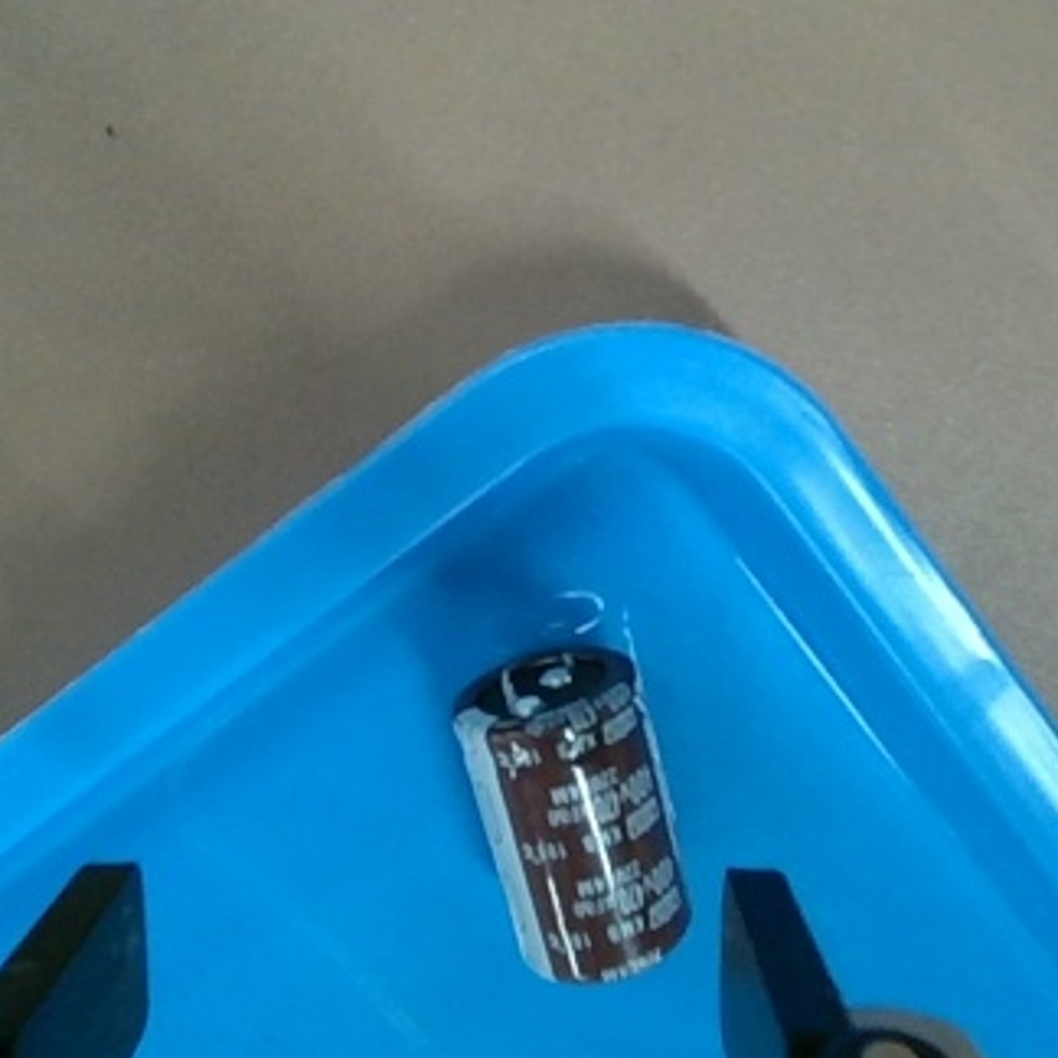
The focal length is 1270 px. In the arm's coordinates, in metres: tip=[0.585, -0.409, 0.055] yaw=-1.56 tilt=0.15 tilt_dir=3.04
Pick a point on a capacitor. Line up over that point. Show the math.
Capacitor: at (553, 729)
Going straight down, the gripper lands at: (456, 755)
Offset right in the picture ≈ 0.017 m
Offset up in the picture ≈ 0.018 m
Picture right, in the arm's axes = (cos(yaw), sin(yaw)) = (cos(-1.56), sin(-1.56)) = (0.011, -1.000)
Picture up, in the arm's axes = (-sin(yaw), cos(yaw)) = (1.000, 0.011)
Move = offset right × picture right + offset up × picture up = 0.017 × (0.011, -1.000) + 0.018 × (1.000, 0.011) = (0.018, -0.017) m
Target = tip + move = (0.585, -0.409) + (0.018, -0.017) = (0.603, -0.426) m
Distance to move = √(0.018² + (-0.017)²) = 0.025 m
Already lined up (within 0.02 m)? 0.025 ≥ 0.02, so no
